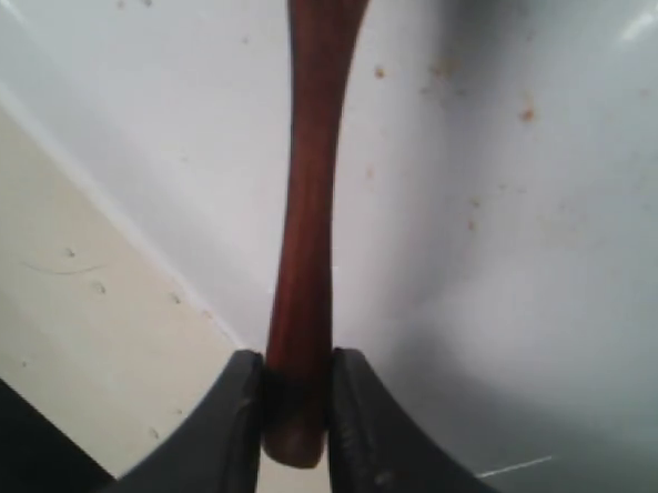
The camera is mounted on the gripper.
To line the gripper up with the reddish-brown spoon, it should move 0 centimetres to the right and 7 centimetres up.
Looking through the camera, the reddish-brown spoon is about 9 centimetres away.
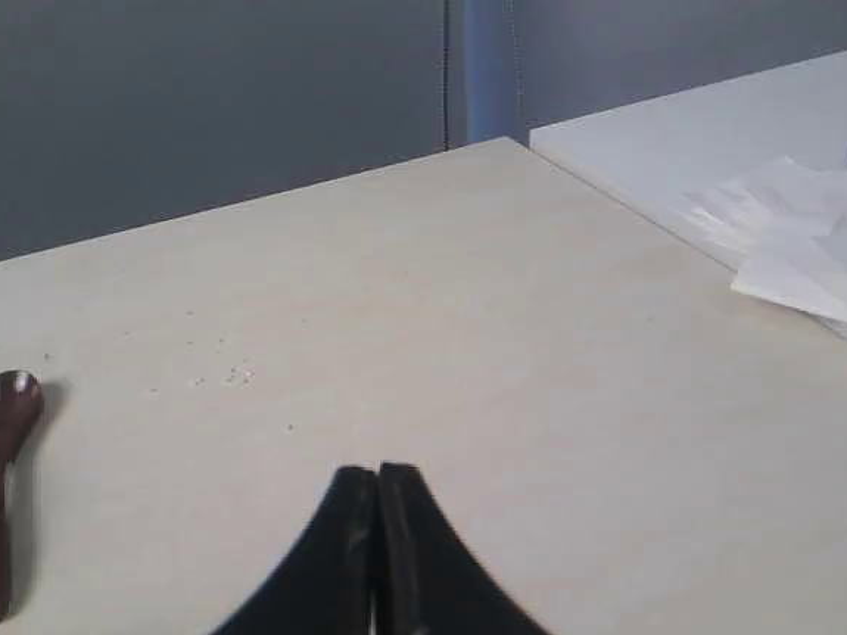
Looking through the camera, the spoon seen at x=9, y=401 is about 44 centimetres away.
